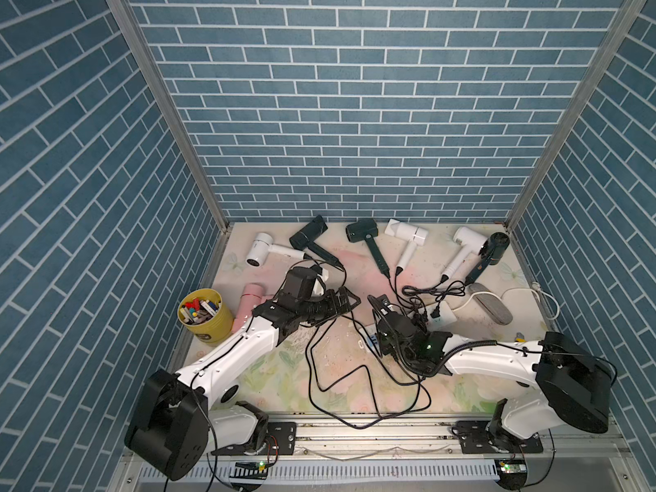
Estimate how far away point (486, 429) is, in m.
0.754
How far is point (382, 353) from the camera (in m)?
0.779
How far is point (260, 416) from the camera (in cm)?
65.0
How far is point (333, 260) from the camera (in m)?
1.084
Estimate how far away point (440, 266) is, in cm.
110.6
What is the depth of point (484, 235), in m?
1.115
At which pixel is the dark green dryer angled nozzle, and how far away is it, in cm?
(305, 238), 111.4 cm
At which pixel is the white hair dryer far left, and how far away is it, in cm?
(260, 246), 109.3 cm
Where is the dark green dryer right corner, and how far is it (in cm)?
(491, 251), 106.8 cm
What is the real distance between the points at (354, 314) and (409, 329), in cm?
33.6
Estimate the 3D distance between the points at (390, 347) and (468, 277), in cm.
48.9
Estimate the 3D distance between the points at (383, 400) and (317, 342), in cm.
25.2
